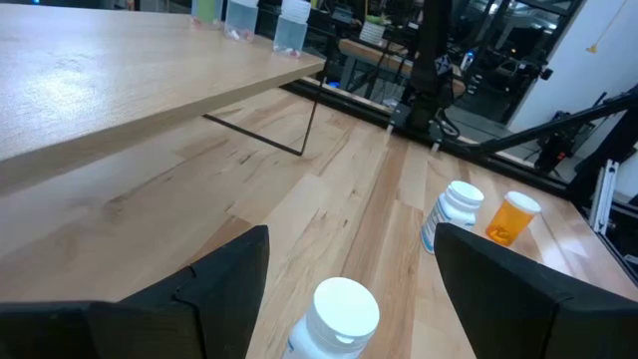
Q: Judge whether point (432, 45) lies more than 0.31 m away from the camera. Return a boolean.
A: true
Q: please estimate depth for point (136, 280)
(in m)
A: Point (136, 280) sits about 0.25 m away.
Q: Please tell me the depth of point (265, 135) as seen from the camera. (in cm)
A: Roughly 53 cm from the viewpoint.
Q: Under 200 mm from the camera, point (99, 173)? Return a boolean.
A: false
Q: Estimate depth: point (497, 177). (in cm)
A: About 69 cm.
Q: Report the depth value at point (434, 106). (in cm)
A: Point (434, 106) sits about 69 cm away.
